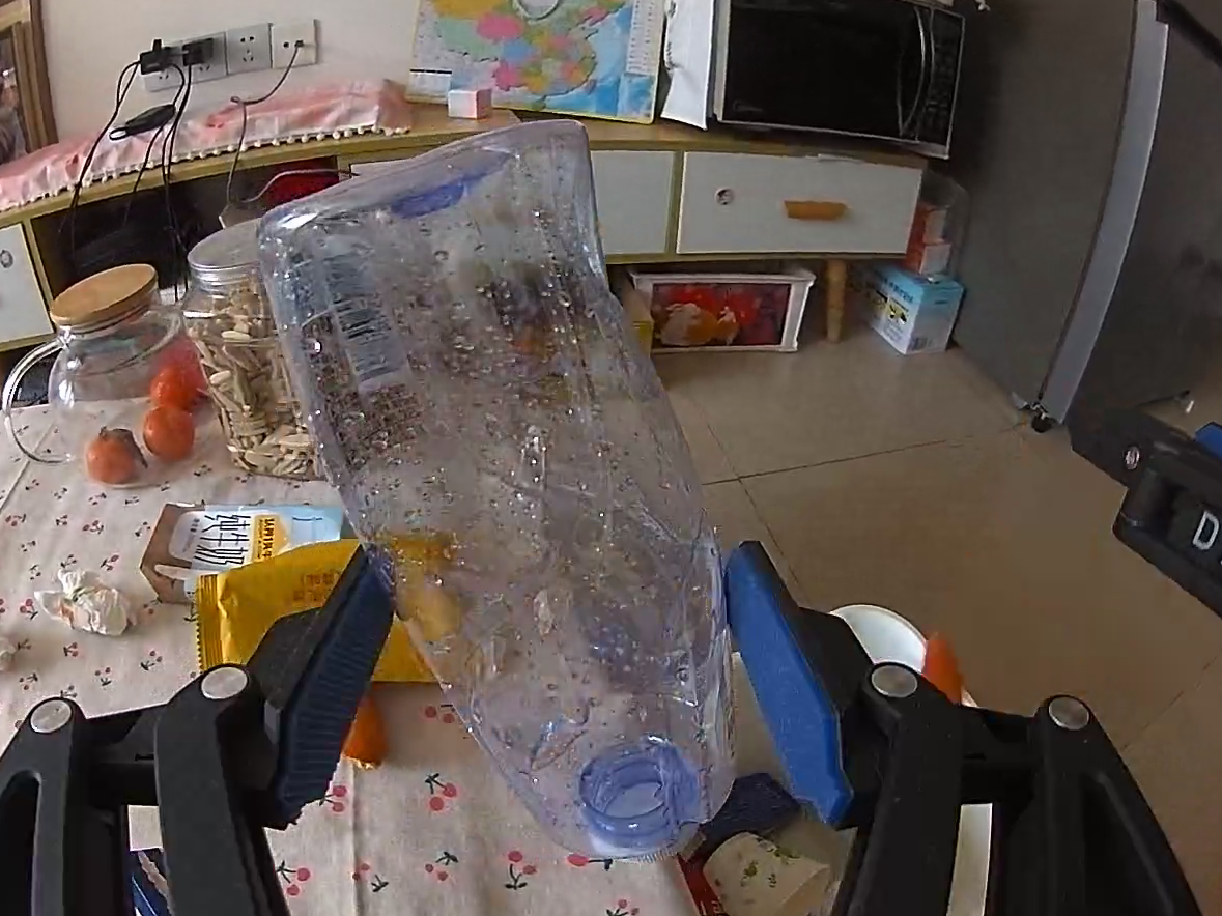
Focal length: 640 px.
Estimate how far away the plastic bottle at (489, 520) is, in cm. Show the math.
True span ≈ 5.6 cm
Opposite edges: (380, 556), (689, 456)
Span in pixels = √((689 - 380)² + (556 - 456)²) = 325 px
Depth = focal length × true span / span in pixels = 640 × 5.6 / 325 = 11.0 cm
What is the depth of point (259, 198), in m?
0.876
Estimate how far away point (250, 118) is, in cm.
77.6
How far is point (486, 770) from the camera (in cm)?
23.6
